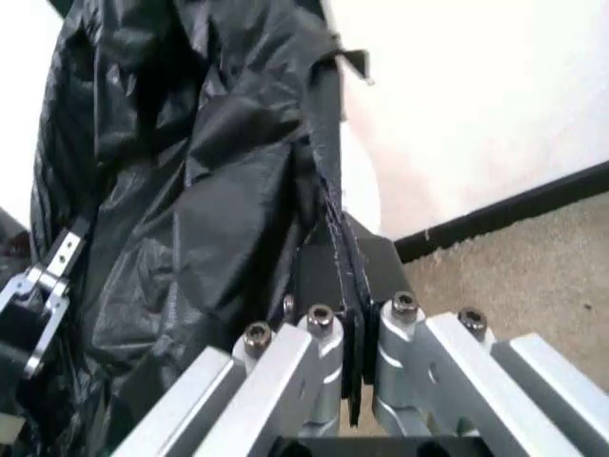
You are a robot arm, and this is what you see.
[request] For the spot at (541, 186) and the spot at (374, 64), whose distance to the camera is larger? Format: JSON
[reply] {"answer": "spot at (541, 186)"}
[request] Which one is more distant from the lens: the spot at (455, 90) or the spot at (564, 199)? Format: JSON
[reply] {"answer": "spot at (564, 199)"}
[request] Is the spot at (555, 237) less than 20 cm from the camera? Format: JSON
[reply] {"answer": false}
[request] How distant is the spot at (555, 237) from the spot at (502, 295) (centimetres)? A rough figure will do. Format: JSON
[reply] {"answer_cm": 13}
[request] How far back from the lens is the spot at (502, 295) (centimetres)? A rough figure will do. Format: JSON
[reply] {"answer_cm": 55}
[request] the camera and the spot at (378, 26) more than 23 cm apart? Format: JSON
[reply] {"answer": true}
